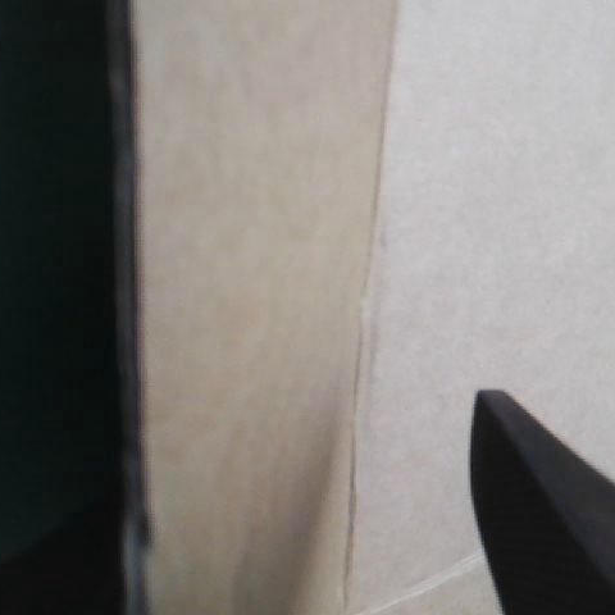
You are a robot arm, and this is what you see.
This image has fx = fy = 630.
Left of the end effector or right of it, where's the box seen at <555, 192>?

right

how far forward must the claw go to be level with the box seen at <555, 192>
[inches]

around 2.8 inches

Does the robot need to move its hand up or down, as its camera sees things, to point at the box seen at <555, 192>?

up

